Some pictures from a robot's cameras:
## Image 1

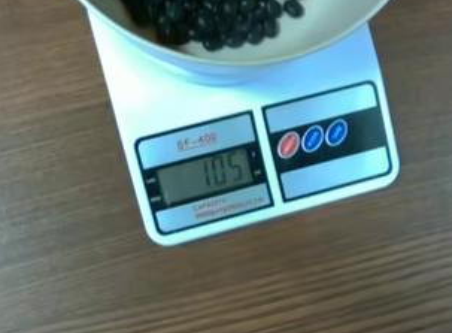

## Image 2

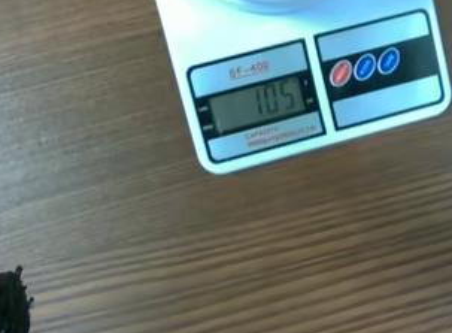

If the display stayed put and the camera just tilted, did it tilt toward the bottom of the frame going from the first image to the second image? yes
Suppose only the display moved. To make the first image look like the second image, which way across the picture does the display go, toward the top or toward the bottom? toward the top
